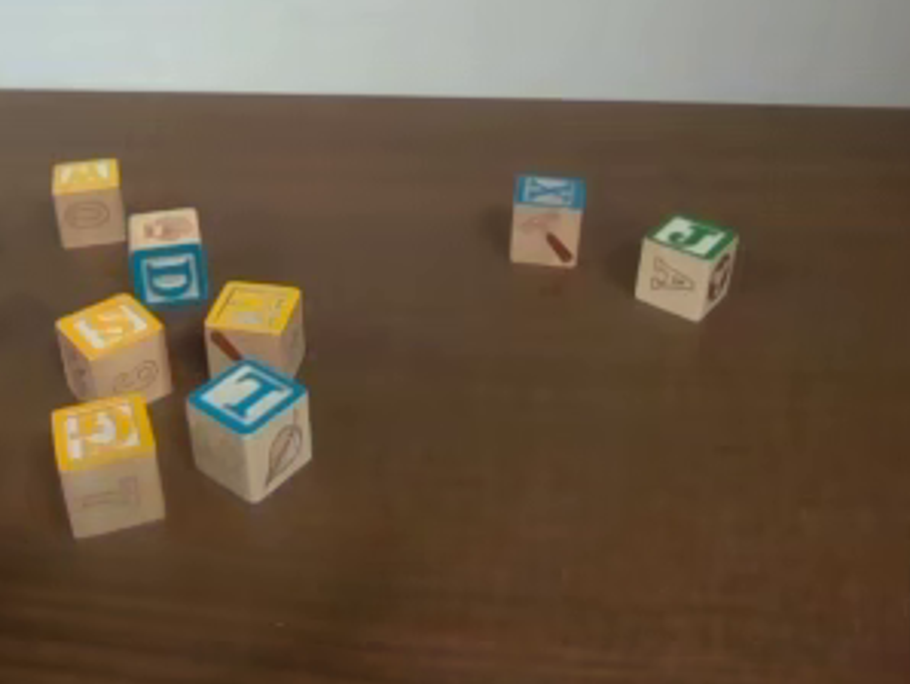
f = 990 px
Operator: Which of the image's two halves, left or right, should you print if you want the pale square-edged wooden cube at (105, 441) in the print?
A. left
B. right
Robot: A
Operator: If arms enter from the left and right edges of the photo and the nearer arm always does the grasp, should the left arm take the pale square-edged wooden cube at (105, 441)?
A. yes
B. no
Robot: A
